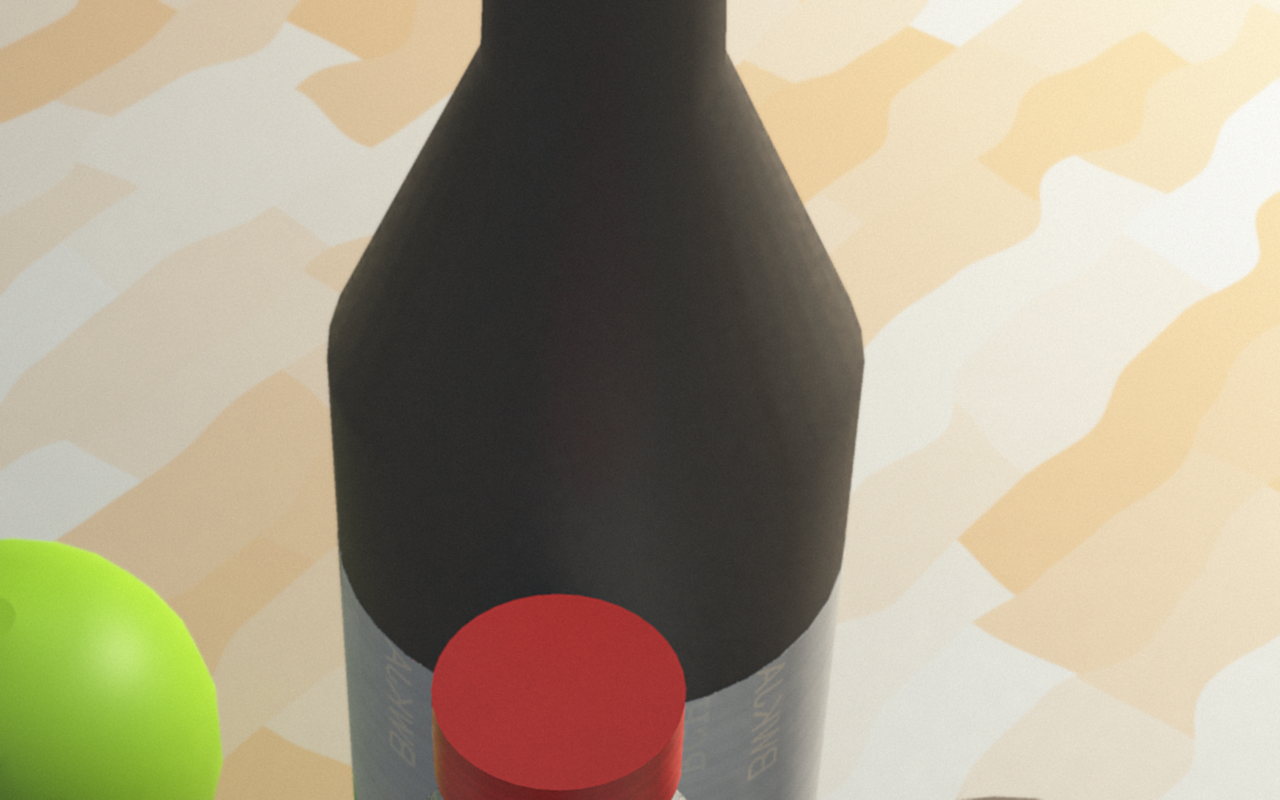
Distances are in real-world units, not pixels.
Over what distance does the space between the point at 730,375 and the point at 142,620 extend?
18.9cm

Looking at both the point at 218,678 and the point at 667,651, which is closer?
the point at 667,651

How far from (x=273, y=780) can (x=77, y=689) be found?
0.081 meters

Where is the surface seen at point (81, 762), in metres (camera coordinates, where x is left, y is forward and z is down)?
(0.098, 0.524, 0.064)

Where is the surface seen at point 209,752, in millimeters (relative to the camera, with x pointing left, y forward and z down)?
(79, 550, 65)

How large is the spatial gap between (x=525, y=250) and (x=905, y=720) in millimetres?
257

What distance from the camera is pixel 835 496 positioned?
0.420m

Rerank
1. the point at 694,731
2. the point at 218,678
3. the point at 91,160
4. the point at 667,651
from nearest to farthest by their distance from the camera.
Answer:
the point at 667,651 < the point at 694,731 < the point at 218,678 < the point at 91,160

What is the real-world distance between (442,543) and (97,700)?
14.5 centimetres

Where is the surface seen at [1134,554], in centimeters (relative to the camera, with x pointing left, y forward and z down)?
(-10.8, 65.1, 3.4)

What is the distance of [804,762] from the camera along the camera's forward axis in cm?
46.0

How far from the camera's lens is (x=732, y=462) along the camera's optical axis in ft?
1.303

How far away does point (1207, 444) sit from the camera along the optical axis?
2.216 ft

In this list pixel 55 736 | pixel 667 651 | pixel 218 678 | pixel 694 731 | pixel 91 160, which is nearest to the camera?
pixel 667 651

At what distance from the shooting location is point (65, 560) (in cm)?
55.0

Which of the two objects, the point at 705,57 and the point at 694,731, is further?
the point at 694,731

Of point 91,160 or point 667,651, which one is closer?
point 667,651

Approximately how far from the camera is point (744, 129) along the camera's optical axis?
389 millimetres

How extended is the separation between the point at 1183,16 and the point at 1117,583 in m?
0.206

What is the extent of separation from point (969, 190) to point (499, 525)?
36.1 cm

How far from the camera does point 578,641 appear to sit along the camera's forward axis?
358 mm

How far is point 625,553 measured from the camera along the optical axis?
398mm

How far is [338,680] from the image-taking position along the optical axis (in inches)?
24.38
